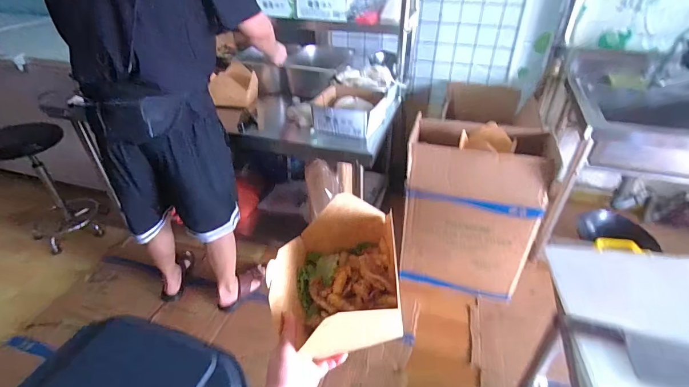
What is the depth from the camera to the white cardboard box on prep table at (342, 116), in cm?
133.8
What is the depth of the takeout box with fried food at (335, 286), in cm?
53.1
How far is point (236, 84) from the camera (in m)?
1.415
